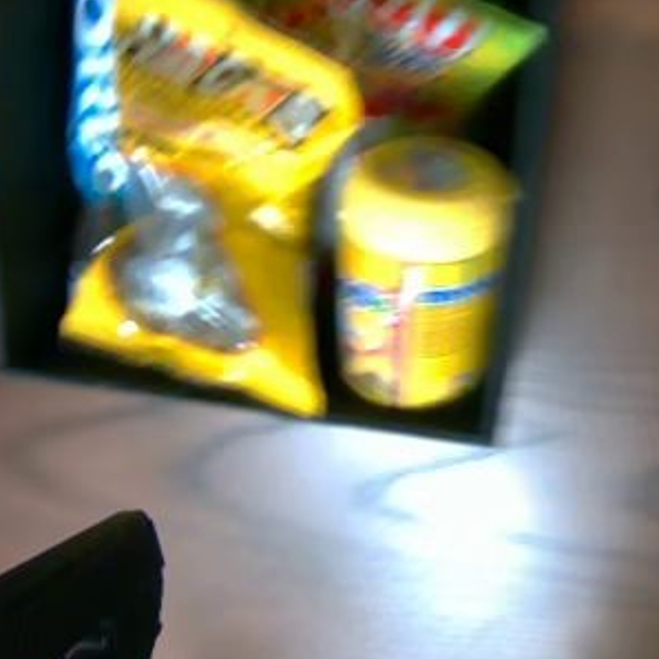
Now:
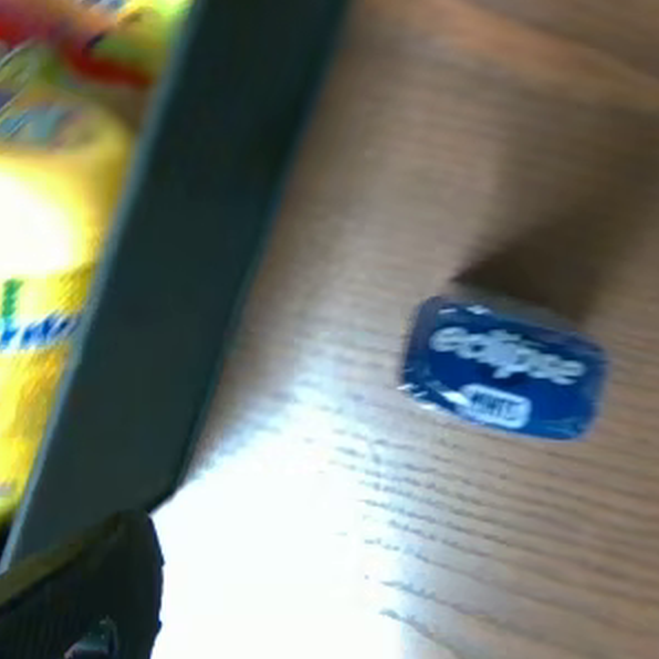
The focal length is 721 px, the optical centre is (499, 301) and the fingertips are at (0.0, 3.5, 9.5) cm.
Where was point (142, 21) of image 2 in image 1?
[448, 76]
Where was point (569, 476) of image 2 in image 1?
out of view
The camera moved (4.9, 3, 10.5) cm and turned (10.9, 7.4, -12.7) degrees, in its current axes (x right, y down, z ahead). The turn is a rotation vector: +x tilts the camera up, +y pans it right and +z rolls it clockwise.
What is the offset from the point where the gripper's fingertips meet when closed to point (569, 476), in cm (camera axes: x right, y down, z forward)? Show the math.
In image 1: out of view, so can't triangulate
Estimated depth ≈ 22.2 cm
Right of the camera = (x − centre x) × depth ÷ focal length = (569 − 499) × 22.2 ÷ 721 = 2.2 cm
Down from the camera = (y − centre y) × depth ÷ focal length = (476 − 301) × 22.2 ÷ 721 = 5.4 cm
From the fingertips = (right, down, depth) − fingertips = (2.2, 5.4, 22.2) − (0.0, 3.5, 9.5) = (2.2, 1.9, 12.7) cm
Between the fingers? no
